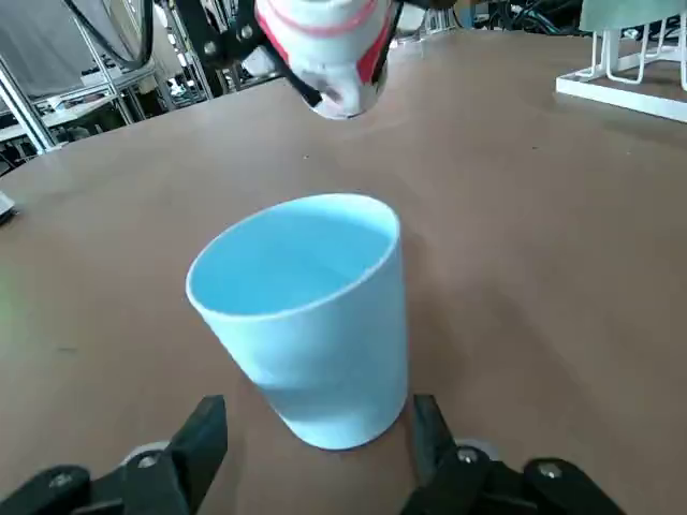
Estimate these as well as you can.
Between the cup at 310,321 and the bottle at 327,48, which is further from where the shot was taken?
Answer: Measured from the camera, the farther of the bottle at 327,48 and the cup at 310,321 is the bottle.
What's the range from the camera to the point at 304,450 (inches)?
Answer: From where the picture was taken, the point at 304,450 is about 6.8 inches away.
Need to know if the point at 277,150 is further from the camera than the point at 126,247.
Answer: yep
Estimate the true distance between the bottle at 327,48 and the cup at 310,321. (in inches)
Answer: The distance of the bottle at 327,48 from the cup at 310,321 is about 5.5 inches.
